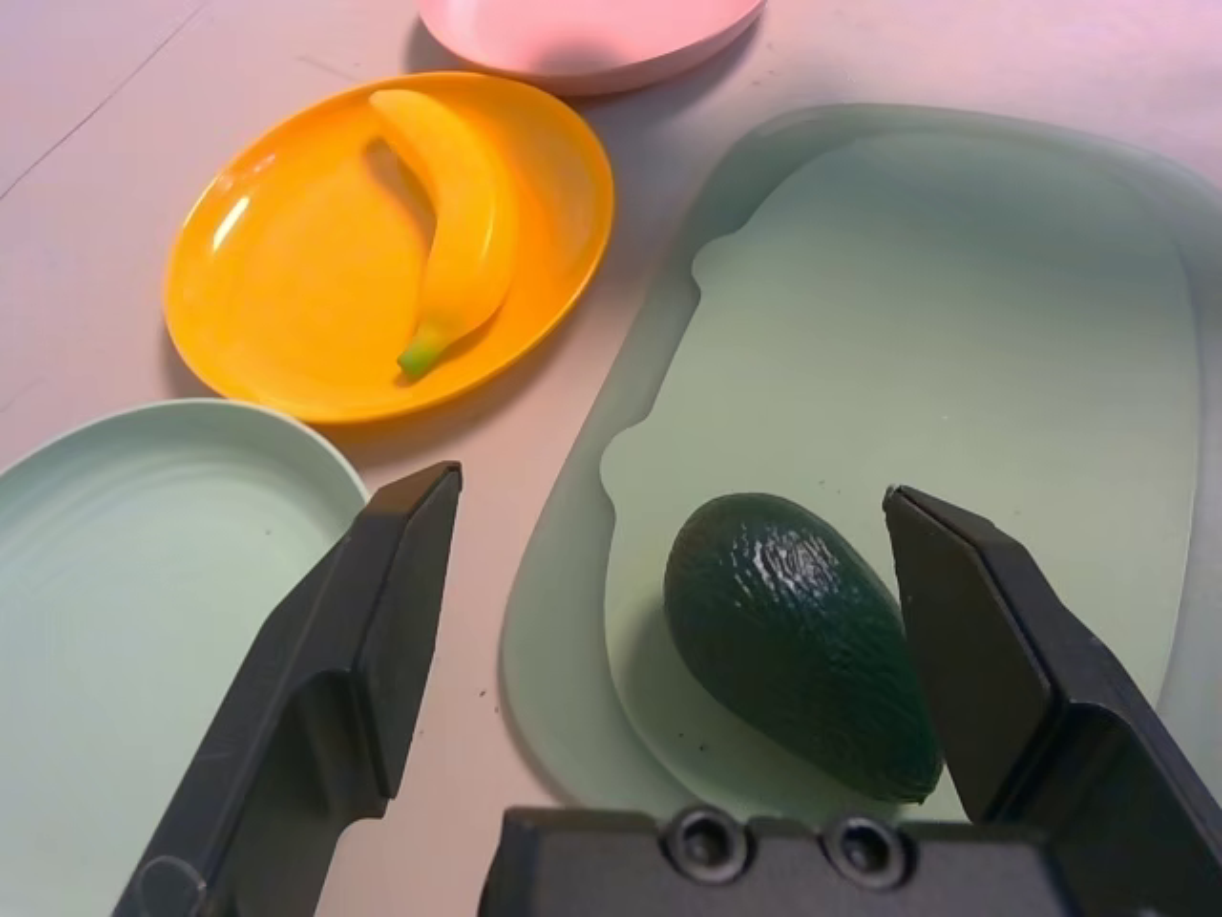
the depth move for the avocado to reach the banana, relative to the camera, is farther
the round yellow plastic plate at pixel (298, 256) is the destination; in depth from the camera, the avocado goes farther
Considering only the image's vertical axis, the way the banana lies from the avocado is up.
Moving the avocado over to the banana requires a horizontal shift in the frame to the left.
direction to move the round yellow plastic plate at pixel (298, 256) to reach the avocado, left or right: right
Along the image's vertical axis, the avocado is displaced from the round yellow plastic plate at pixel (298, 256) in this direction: down.
